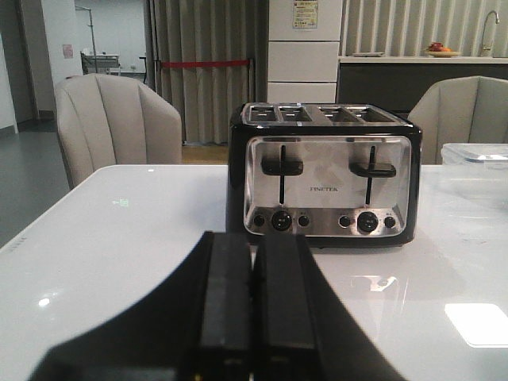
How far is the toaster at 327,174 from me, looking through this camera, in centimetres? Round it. 51 centimetres
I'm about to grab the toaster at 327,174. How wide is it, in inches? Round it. 10 inches
